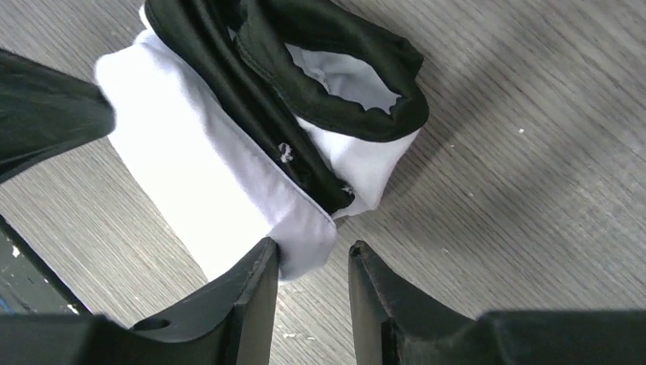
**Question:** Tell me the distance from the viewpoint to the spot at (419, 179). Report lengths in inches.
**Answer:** Approximately 5.7 in.

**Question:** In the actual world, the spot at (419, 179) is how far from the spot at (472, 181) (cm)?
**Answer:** Approximately 1.7 cm.

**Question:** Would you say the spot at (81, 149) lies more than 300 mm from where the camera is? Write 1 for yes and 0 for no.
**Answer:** 0

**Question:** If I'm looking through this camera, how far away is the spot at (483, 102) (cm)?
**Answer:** Approximately 13.0 cm.

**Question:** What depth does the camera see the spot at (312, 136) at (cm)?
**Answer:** Approximately 13.4 cm.

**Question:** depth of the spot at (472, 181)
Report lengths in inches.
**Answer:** Approximately 5.5 in.

